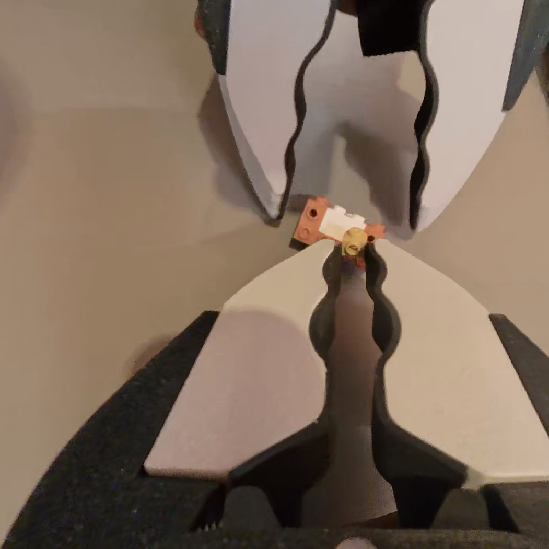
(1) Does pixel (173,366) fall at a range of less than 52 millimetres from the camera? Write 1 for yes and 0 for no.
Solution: 0
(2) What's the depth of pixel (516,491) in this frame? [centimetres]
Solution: around 5.6 centimetres
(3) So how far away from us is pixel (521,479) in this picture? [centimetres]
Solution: around 5.7 centimetres
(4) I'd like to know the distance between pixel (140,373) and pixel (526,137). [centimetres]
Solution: around 21.2 centimetres
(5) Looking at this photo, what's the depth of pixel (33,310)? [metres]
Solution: around 0.170 metres
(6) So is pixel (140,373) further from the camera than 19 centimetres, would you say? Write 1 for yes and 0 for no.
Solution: 0
